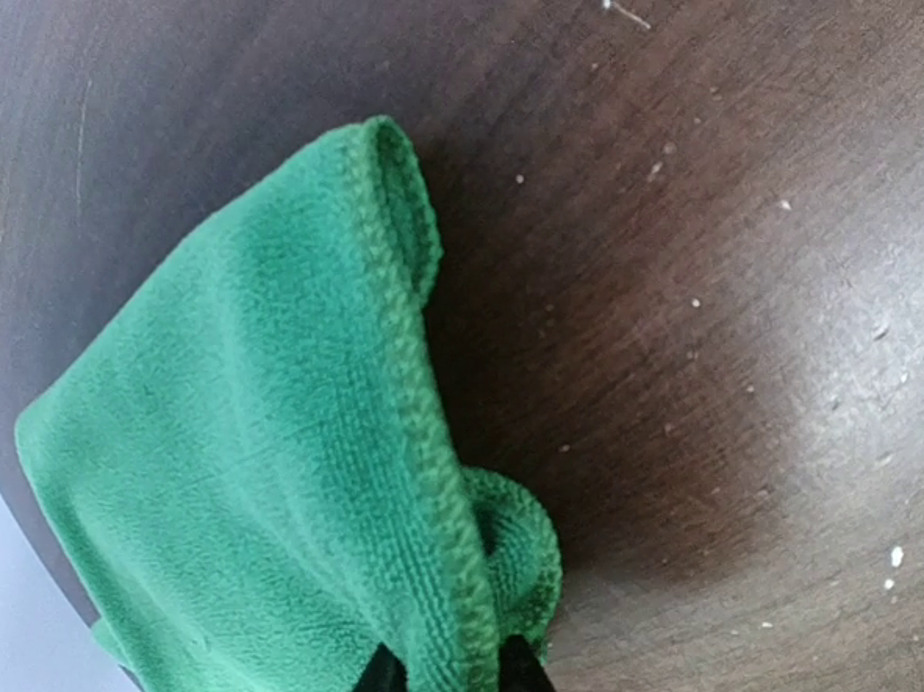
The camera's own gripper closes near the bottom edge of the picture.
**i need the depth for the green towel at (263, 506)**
Roughly 4.1 inches.

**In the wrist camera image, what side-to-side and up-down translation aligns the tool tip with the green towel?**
1.6 inches to the left; 0.8 inches up.

